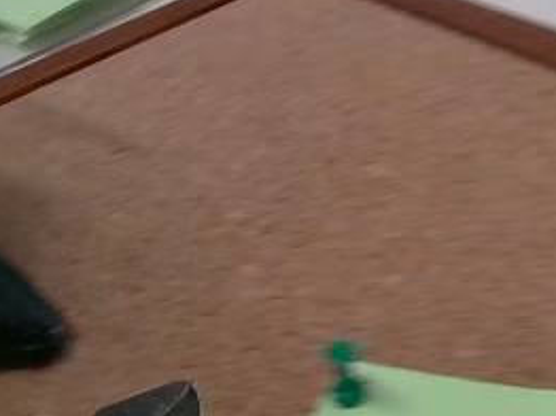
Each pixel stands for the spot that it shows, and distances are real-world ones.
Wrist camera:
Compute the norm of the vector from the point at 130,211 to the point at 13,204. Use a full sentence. The 3D distance between the point at 130,211 and the point at 13,204 comes to 4.0 centimetres.
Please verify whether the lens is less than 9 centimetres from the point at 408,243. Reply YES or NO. NO.
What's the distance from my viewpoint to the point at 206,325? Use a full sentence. The depth at the point at 206,325 is 19.3 centimetres.
